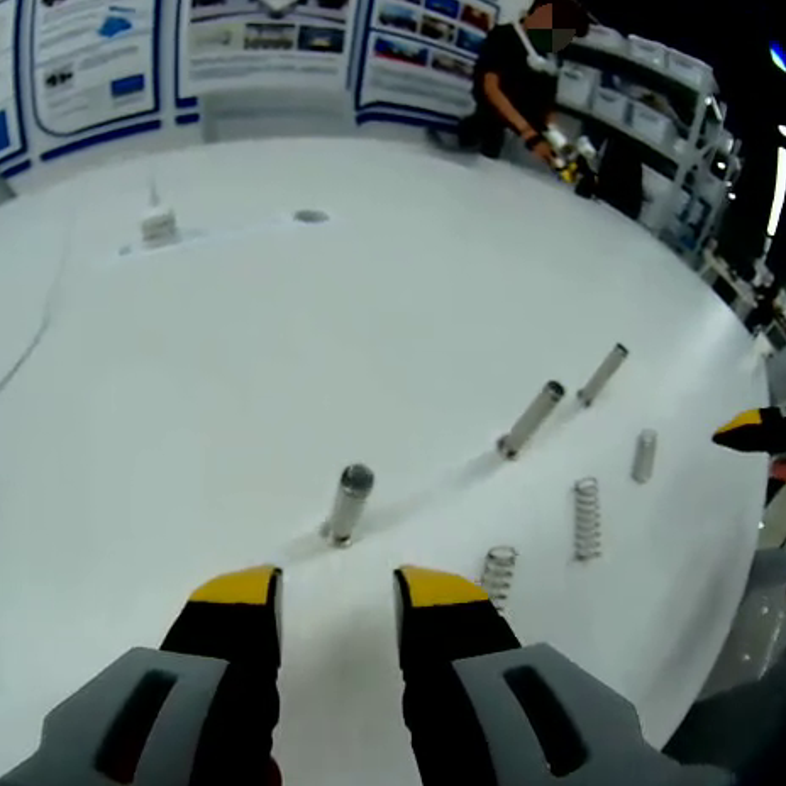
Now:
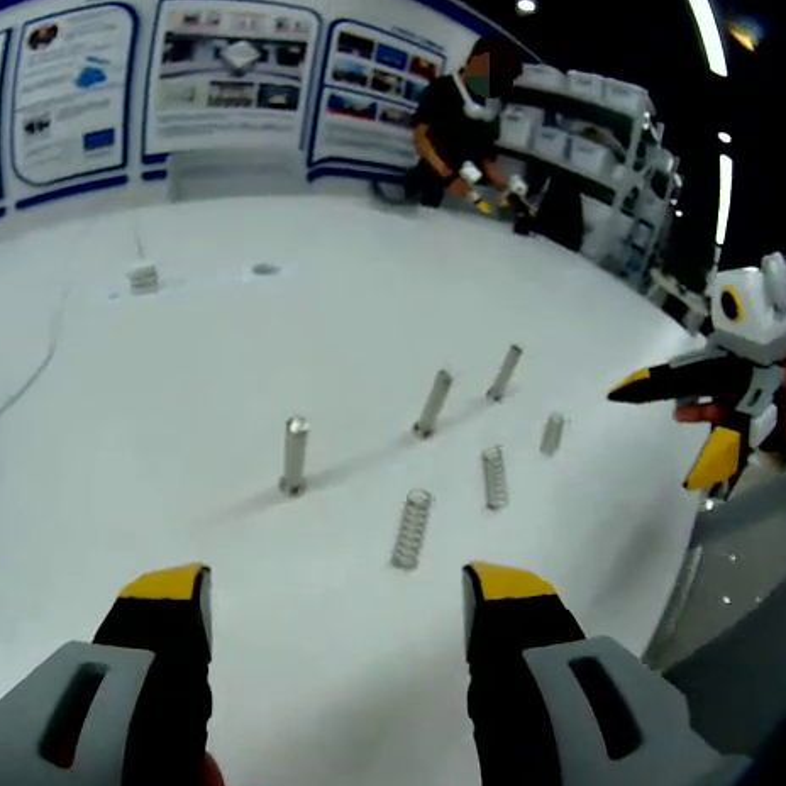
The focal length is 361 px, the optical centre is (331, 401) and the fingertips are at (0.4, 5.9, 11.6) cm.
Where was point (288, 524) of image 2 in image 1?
[332, 586]
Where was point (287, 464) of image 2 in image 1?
[335, 515]
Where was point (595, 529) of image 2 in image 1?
[676, 581]
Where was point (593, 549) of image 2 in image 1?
[671, 607]
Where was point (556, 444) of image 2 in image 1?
[648, 471]
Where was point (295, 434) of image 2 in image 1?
[352, 494]
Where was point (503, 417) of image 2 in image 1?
[594, 429]
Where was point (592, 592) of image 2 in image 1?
[661, 660]
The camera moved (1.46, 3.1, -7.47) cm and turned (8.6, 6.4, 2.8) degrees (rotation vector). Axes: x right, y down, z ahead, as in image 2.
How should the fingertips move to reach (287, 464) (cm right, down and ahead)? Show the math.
In image 1: (335, 515)
Lens distortion: small
With the camera's turn undone = (335, 515) rotated by (-8.6, -6.4, -2.8) degrees = (301, 579)
Shift in y = 579 - 464 = 115 px
Pixels from centre = 579 - 401 = 178 px
Depth = (focal length × move down - pixels from centre × move ahead) / shift = (361 × 3.1 - 178 × (-7.47)) / 115 = (1119.1 - (-1329.66)) / 115 = 2448.76 / 115 = 21.3 cm
Right of the camera = (x - centre x) × depth / focal length = (287 - 331) × 21.3 / 361 = -2.6 cm
Down from the camera = (y - centre y) × depth / focal length = (464 - 401) × 21.3 / 361 = 3.7 cm
Offset = (right, down, depth) - fingertips = (-2.6, 3.7, 21.3) - (0.4, 5.9, 11.6) = (-3.0, -2.2, 9.7) cm
Would closing now pinch that exact spot? no
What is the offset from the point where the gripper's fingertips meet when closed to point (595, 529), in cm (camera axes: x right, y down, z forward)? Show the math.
In image 1: (676, 581)
Lens distortion: too large to triangulate
Estimated depth ≈ 22.1 cm
Right of the camera ≈ 21.5 cm
Down from the camera ≈ 10.4 cm
Offset = (right, down, depth) - fingertips = (21.5, 10.4, 22.1) - (0.4, 5.9, 11.6) = (21.1, 4.5, 10.5) cm
Would closing now pinch that exact spot? no
